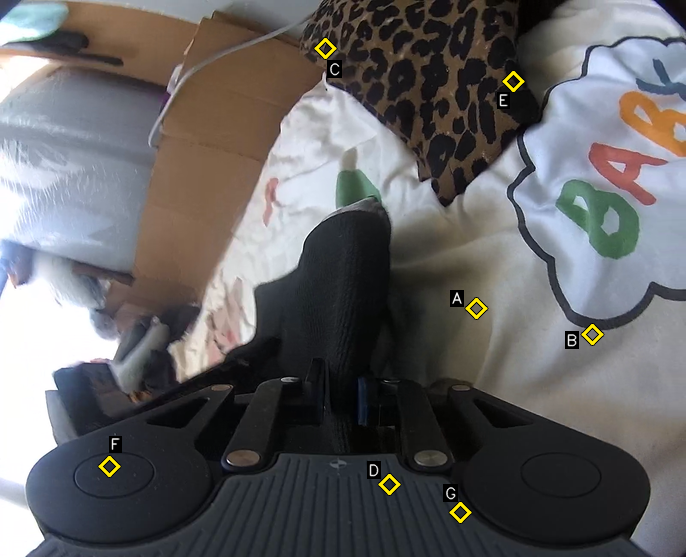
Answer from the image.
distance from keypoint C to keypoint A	10in
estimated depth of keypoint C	9in
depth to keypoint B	4in
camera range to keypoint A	6in
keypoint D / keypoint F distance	2in
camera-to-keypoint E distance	5in
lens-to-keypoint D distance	2in
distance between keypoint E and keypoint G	7in
